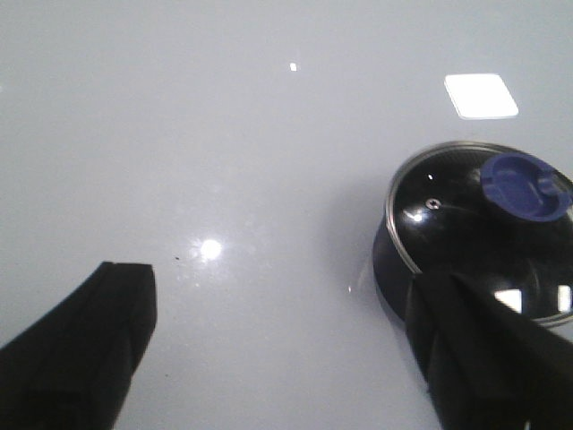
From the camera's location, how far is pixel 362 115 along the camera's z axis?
538 millimetres

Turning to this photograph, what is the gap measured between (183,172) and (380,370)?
276 mm

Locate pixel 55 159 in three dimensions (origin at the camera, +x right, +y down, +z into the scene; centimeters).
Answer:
(-25.0, -3.9, 47.7)

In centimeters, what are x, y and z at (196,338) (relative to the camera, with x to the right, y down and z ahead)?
(-7.6, 12.0, 37.1)

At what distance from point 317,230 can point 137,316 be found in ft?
1.153

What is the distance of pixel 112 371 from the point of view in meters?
0.077

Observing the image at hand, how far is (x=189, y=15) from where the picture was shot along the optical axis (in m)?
0.649

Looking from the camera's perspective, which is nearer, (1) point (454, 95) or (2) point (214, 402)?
(2) point (214, 402)

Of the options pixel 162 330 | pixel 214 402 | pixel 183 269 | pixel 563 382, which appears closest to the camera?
pixel 563 382

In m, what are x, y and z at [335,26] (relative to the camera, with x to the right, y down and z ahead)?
(0.071, -0.248, 0.649)

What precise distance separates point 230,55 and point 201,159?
0.187 metres

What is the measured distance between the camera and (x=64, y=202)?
0.445 m

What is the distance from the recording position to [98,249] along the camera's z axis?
0.415m

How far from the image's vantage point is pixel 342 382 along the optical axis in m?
0.355

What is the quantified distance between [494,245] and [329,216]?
168 mm

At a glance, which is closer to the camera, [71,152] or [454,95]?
[71,152]

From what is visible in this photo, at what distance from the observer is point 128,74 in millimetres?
563

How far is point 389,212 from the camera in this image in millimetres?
343

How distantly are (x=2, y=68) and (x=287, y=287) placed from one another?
18.26 inches

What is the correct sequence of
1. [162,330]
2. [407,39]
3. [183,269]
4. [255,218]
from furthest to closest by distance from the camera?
1. [407,39]
2. [255,218]
3. [183,269]
4. [162,330]

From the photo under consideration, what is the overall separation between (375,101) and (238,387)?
0.369 meters

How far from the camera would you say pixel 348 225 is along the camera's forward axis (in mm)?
440
